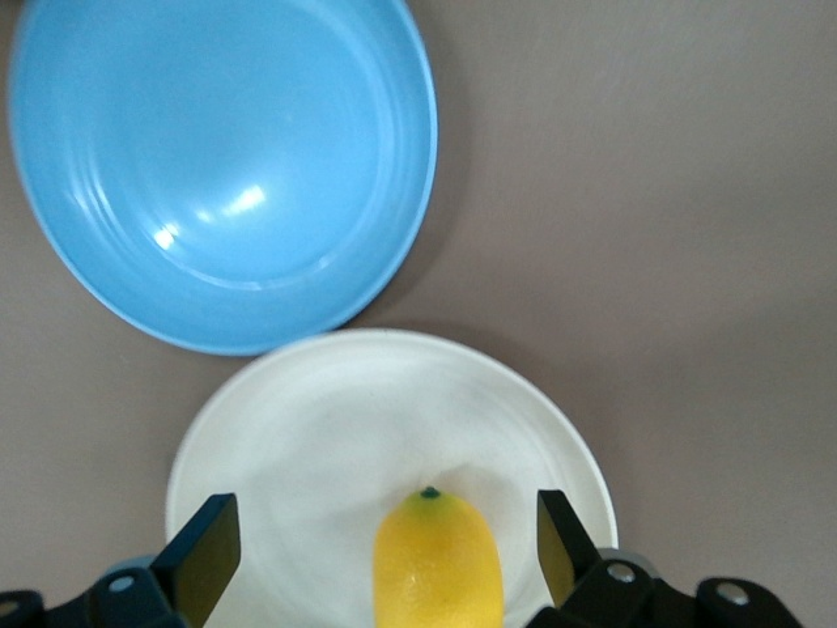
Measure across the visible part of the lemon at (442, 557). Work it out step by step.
Actual span: about 5.4 cm
Endpoints: (373, 557), (498, 557)
Apparent span = 498 - 373 = 125 px
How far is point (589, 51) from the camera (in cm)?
22.3
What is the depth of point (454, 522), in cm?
21.2
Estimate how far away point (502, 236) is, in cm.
24.2
